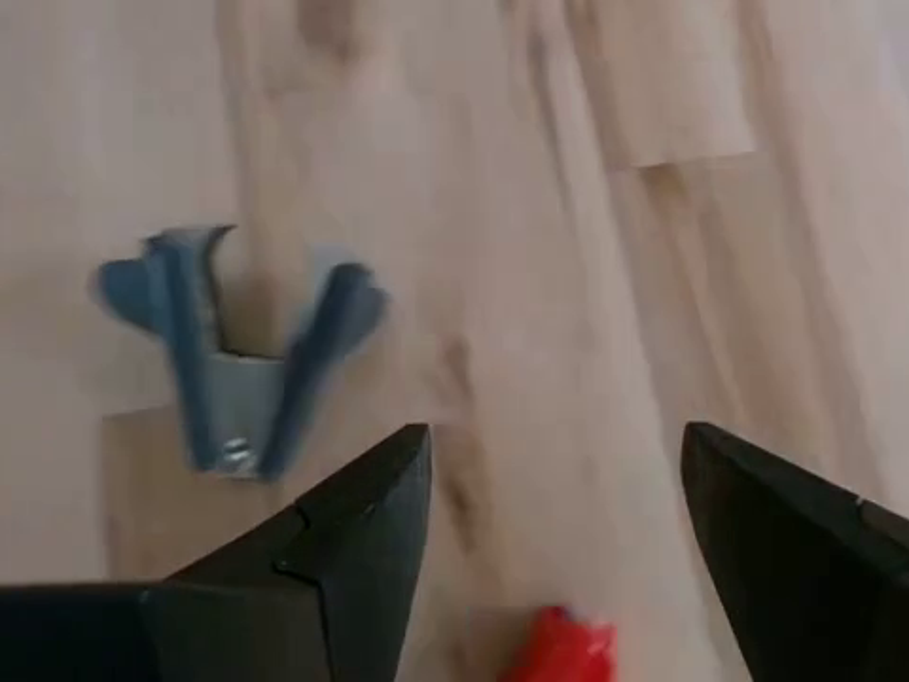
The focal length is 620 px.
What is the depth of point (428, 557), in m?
0.149
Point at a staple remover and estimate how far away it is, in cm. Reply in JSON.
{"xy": [243, 366], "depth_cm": 14.2}
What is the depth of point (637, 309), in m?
0.162
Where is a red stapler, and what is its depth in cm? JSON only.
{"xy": [557, 650], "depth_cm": 13.6}
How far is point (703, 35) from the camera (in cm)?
17.8
